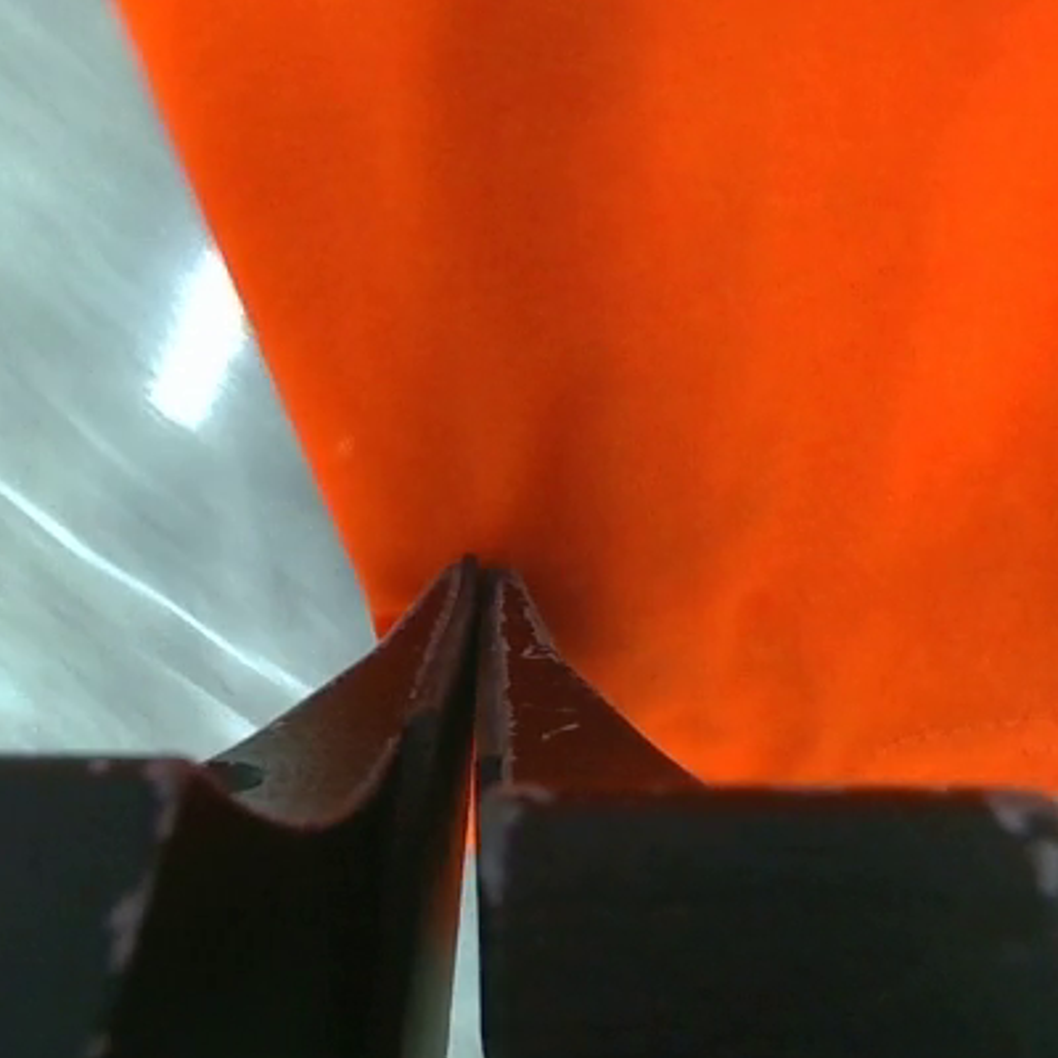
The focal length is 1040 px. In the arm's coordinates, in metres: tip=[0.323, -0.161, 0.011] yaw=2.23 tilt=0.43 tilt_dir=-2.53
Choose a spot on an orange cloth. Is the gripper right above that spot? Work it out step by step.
Orange cloth: pixel (808, 244)
Going straight down, the gripper lands at: (479, 585)
Error right in the image: about 0.041 m
Error up in the image: about 0.050 m
Image right, in the arm's axes = (cos(yaw), sin(yaw)) = (cos(2.23), sin(2.23)) = (-0.612, 0.790)
Image up, in the arm's axes = (-sin(yaw), cos(yaw)) = (-0.790, -0.612)
Move = error right * image right + error up * image up = 0.041 * (-0.612, 0.790) + 0.050 * (-0.790, -0.612) = (-0.065, 0.002) m
New position = tip + move = (0.323, -0.161) + (-0.065, 0.002) = (0.258, -0.159) m
Distance to move = sqrt((-0.065)^2 + 0.002^2) = 0.065 m
Lined up (within 0.02 m)? 0.065 >= 0.02, so no
